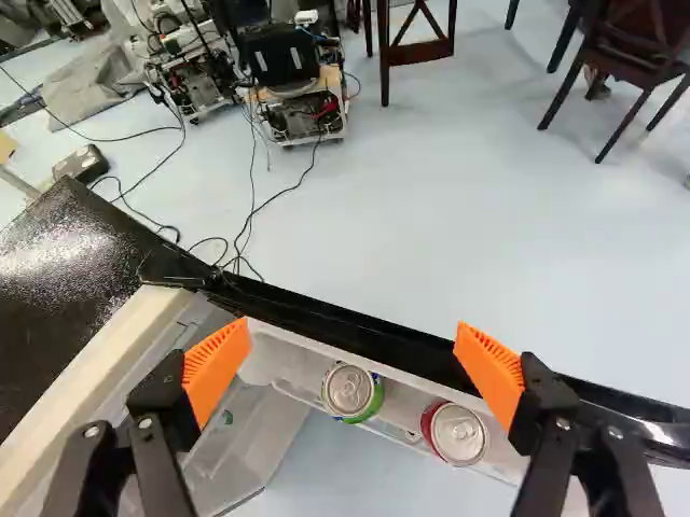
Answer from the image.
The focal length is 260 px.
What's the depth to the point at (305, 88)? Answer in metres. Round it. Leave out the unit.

1.24

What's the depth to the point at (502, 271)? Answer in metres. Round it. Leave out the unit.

1.07

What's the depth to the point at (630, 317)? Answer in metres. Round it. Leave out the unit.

0.92

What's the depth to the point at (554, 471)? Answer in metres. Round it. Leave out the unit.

0.08

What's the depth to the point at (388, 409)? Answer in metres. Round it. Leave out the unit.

0.34

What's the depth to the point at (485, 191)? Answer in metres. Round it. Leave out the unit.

1.27

